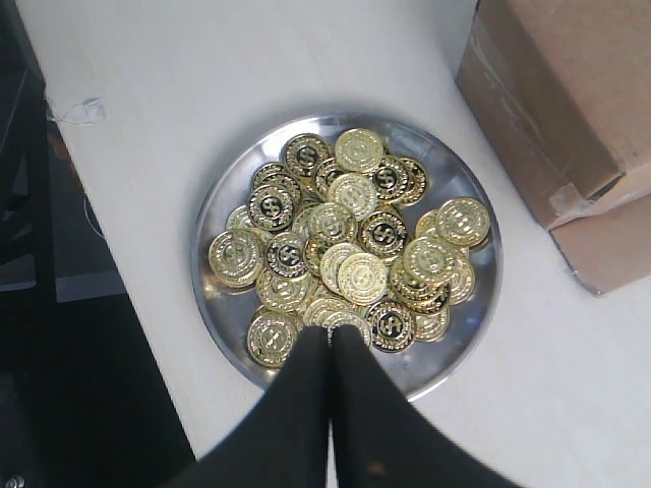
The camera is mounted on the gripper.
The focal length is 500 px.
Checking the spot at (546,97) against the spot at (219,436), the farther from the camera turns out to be the spot at (219,436).
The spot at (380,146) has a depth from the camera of 34.9 centimetres.
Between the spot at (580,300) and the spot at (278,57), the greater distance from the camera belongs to the spot at (278,57).
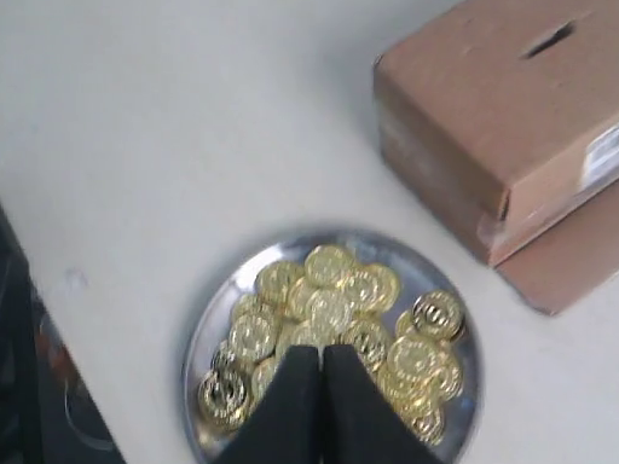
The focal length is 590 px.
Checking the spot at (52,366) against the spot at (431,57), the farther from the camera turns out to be the spot at (52,366).
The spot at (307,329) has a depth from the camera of 41.3 centimetres.
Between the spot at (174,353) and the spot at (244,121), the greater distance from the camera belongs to the spot at (244,121).
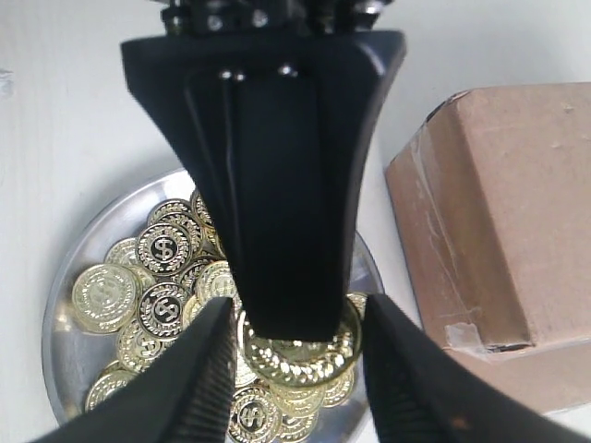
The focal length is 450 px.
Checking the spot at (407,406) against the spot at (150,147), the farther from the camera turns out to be the spot at (150,147).
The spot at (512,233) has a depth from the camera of 22.0 centimetres.
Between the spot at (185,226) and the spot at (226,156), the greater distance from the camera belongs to the spot at (185,226).
